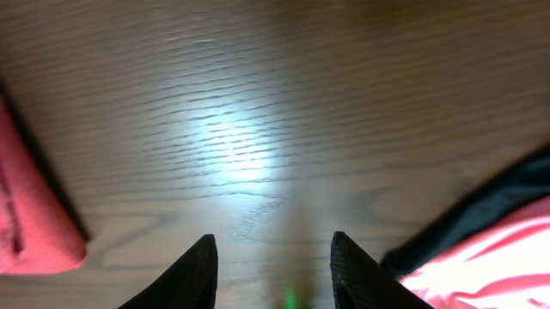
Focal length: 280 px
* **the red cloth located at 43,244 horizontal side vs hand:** Left.
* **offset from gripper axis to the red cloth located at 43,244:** Left 0.170 metres and down 0.075 metres.
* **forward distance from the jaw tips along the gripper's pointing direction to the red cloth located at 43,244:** 0.085 metres.
